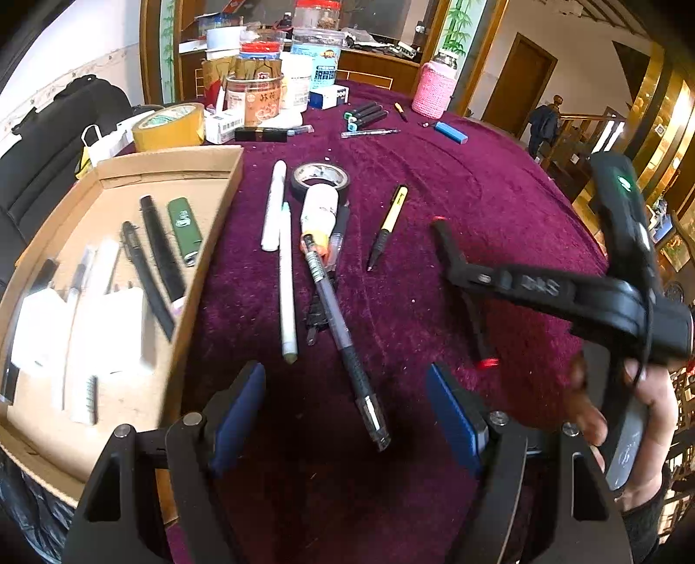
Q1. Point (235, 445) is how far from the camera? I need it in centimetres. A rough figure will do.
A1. Estimated at 7 centimetres.

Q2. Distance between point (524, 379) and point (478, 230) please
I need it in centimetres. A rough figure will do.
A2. Around 18 centimetres, point to point.

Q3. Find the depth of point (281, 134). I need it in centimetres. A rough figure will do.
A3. It's roughly 30 centimetres from the lens.

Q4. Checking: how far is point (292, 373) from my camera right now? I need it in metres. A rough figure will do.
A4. I'd say 0.15 metres.

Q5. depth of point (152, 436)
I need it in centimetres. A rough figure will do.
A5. About 6 centimetres.

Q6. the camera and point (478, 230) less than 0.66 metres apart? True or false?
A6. true

